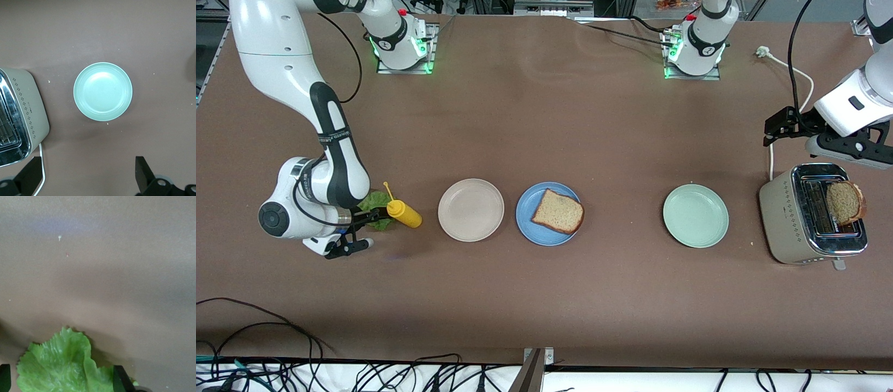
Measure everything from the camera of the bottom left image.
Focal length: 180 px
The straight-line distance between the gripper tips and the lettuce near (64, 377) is 0.008 m.
